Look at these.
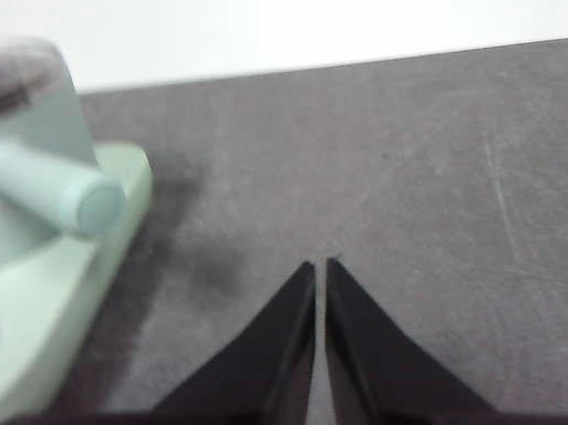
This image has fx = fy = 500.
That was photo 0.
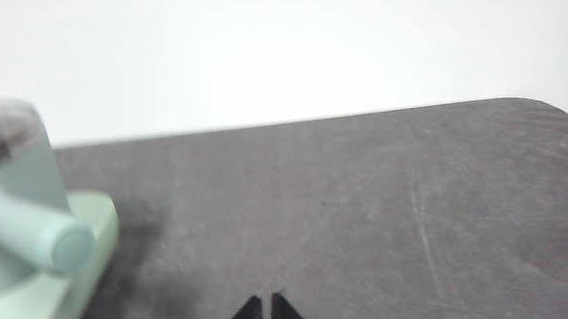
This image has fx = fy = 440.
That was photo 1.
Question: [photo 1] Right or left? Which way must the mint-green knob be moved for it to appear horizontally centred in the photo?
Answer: Right.

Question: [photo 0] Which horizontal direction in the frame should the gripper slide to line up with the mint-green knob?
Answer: Left.

